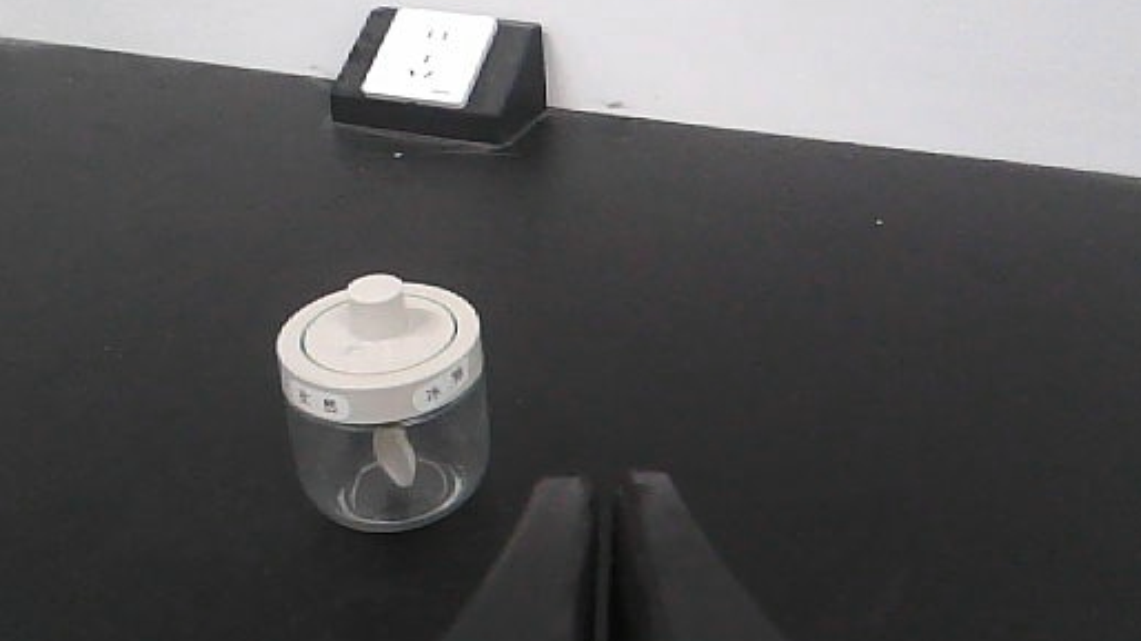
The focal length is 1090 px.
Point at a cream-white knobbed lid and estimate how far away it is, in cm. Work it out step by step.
Pixel: (387, 351)
Edge pixels: (278, 349), (480, 349)
Size in pixels = 480 - 278 = 202 px
True size ≈ 7.9 cm
Depth = focal length * true size / size in pixels = 1090 * 7.9 / 202 = 42.6 cm
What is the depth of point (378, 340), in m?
0.43
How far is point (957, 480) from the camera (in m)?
0.48
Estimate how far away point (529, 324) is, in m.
0.59
